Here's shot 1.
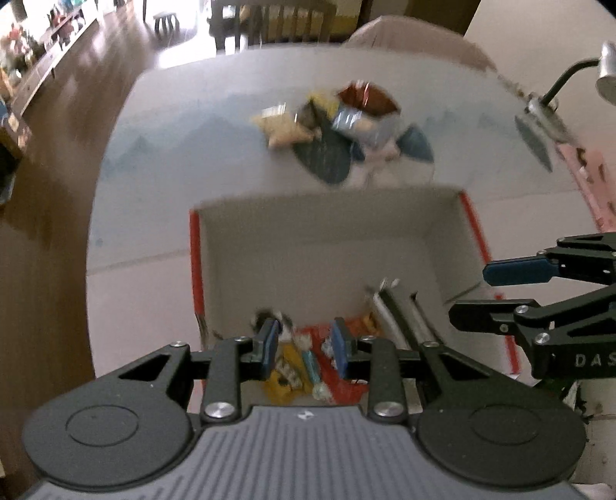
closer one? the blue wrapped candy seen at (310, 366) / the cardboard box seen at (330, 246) The blue wrapped candy
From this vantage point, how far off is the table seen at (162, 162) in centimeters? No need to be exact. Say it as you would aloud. Thirty-eight centimetres
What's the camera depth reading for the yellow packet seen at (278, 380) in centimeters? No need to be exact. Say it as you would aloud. Twenty-eight centimetres
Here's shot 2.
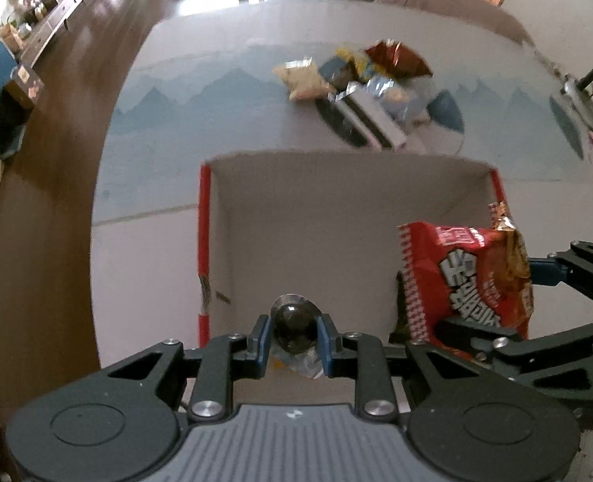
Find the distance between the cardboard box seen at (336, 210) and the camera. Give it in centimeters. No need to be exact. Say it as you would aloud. Thirty-two centimetres
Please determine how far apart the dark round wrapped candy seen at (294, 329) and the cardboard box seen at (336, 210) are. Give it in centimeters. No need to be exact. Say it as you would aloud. Twenty centimetres
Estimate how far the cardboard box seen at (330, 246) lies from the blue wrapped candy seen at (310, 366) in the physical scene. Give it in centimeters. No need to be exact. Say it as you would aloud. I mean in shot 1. Fifteen centimetres
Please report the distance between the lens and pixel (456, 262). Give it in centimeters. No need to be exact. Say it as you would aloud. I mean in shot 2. Fourteen centimetres
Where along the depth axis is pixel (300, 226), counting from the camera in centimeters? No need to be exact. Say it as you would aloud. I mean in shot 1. Thirty-one centimetres
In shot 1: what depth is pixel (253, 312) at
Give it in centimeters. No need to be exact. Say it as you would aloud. Thirty-one centimetres
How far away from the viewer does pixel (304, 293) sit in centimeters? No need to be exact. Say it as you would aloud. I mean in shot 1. Thirty-three centimetres
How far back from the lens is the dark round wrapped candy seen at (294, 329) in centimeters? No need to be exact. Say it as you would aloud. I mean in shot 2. Fourteen centimetres
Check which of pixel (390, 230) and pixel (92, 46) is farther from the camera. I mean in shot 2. Pixel (92, 46)
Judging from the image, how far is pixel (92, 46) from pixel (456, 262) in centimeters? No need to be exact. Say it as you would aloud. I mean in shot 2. Two hundred fifty-seven centimetres
